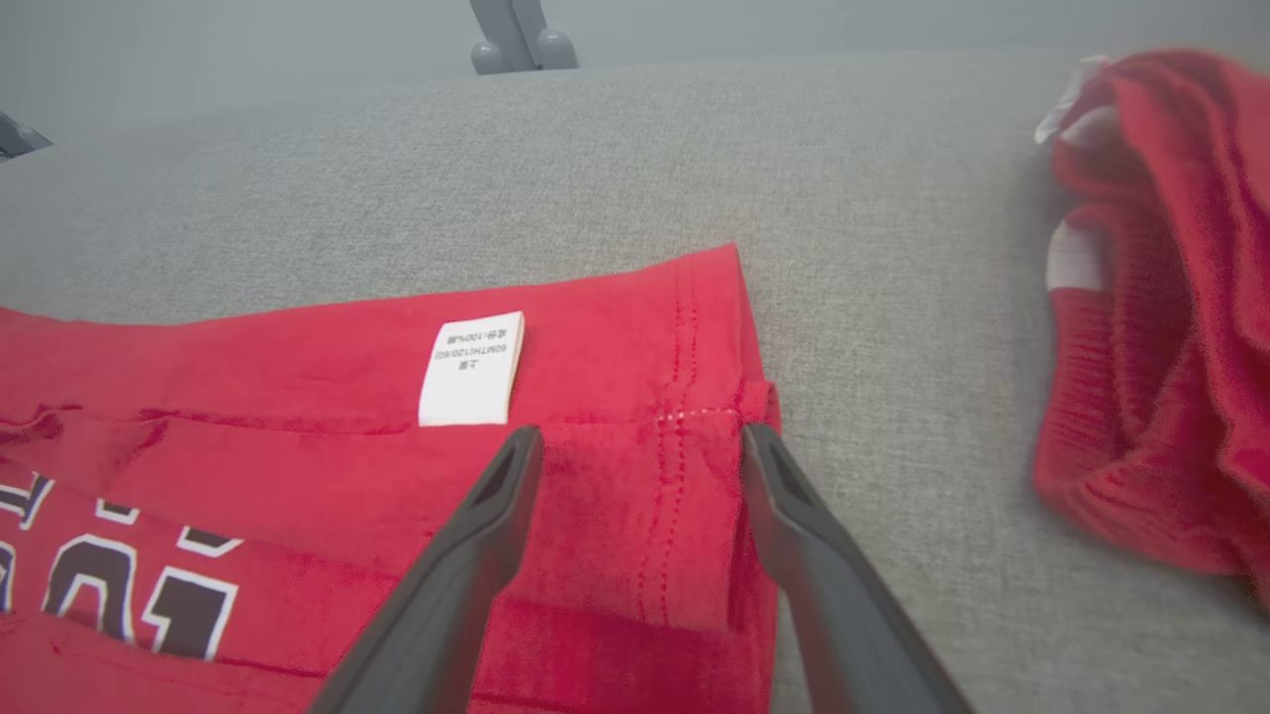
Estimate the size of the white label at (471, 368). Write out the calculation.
Actual size ≈ 3.1 cm
Edges: (460, 424), (481, 318)
Apparent size = √((481 − 460)² + (424 − 318)²) = 108 px
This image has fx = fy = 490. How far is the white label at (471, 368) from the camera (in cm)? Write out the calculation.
Depth = focal length × actual size ÷ apparent size = 490 × 3.1 ÷ 108 = 14.1 cm
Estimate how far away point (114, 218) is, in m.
0.257
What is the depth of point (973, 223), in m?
0.147
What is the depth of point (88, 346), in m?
0.181
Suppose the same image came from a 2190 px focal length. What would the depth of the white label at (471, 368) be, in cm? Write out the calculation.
Depth = focal length × actual size ÷ apparent size = 2190 × 3.1 ÷ 108 = 62.9 cm
